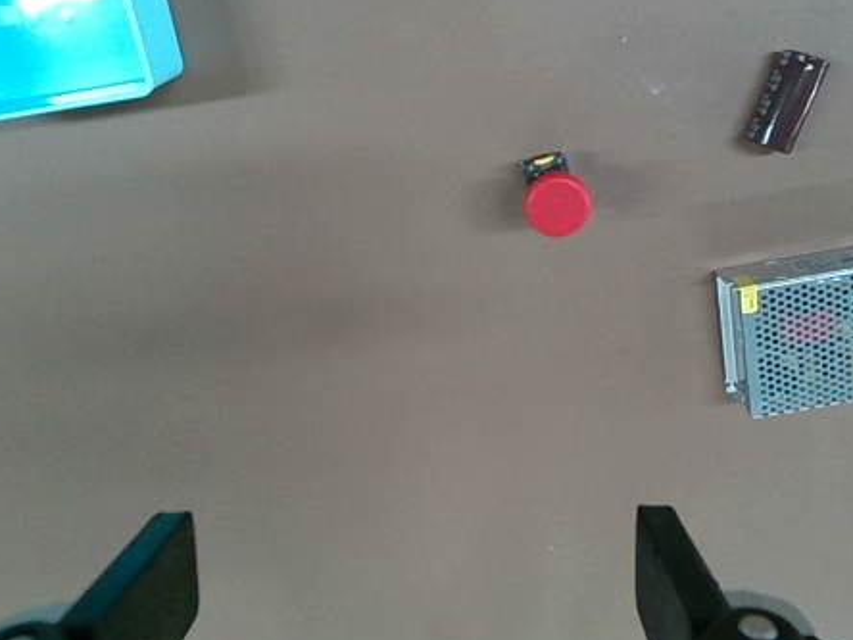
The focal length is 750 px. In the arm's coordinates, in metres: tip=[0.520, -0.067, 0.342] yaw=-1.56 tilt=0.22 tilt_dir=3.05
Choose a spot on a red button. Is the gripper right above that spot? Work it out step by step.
Red button: pixel (558, 196)
Spot straight below the gripper: (462, 177)
Offset right in the image ≈ 0.057 m
Offset up in the image ≈ 0.004 m
Image right, in the arm's axes = (cos(yaw), sin(yaw)) = (cos(-1.56), sin(-1.56)) = (0.011, -1.000)
Image up, in the arm's axes = (-sin(yaw), cos(yaw)) = (1.000, 0.011)
Move = offset right × image right + offset up × image up = 0.057 × (0.011, -1.000) + 0.004 × (1.000, 0.011) = (0.005, -0.057) m
Goal = tip + move = (0.520, -0.067) + (0.005, -0.057) = (0.525, -0.124) m
Distance to move = √(0.005² + (-0.057)²) = 0.057 m
Lined up (within 0.02 m)? 0.057 ≥ 0.02, so no
